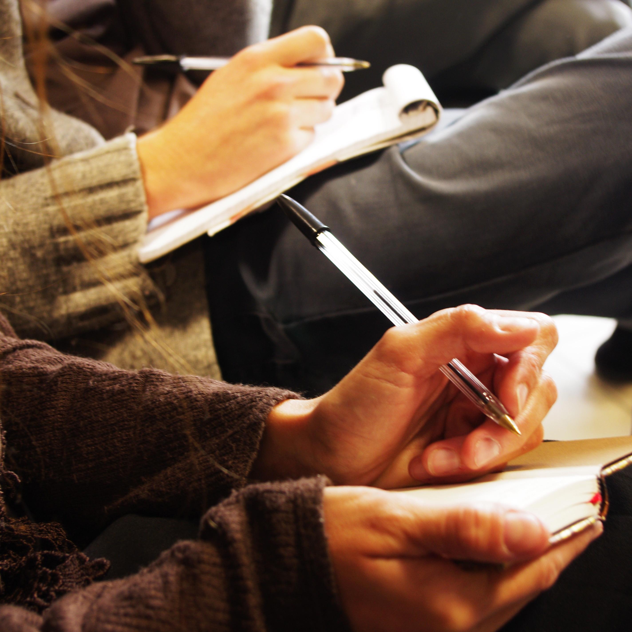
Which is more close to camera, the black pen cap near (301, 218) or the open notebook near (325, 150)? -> black pen cap
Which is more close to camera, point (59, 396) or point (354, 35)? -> point (59, 396)
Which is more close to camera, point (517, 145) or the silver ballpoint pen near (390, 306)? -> silver ballpoint pen near (390, 306)
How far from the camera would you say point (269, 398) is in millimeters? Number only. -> 278
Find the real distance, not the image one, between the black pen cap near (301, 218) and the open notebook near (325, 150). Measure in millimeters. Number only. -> 72
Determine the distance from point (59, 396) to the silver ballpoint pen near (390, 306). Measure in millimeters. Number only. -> 150
